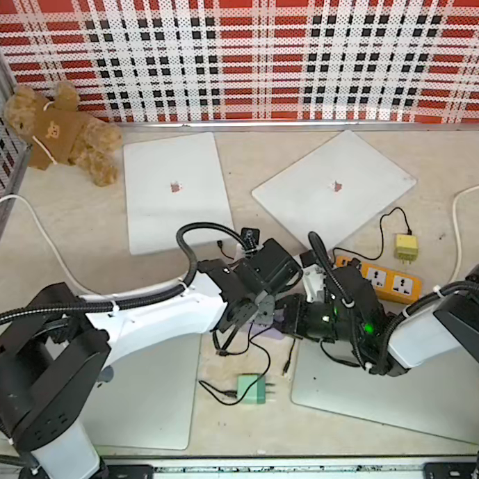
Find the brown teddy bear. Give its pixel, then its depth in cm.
(55, 130), 111.5 cm
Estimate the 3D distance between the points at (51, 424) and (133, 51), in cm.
83.2
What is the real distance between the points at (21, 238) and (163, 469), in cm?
53.2
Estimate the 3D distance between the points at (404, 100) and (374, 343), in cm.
70.3
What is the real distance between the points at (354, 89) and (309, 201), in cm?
31.9
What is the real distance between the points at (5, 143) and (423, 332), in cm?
100.5
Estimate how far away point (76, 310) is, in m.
0.484
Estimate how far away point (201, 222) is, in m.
0.781
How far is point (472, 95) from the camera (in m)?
1.218
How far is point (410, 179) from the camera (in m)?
1.117
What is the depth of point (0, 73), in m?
1.104
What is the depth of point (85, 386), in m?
0.455
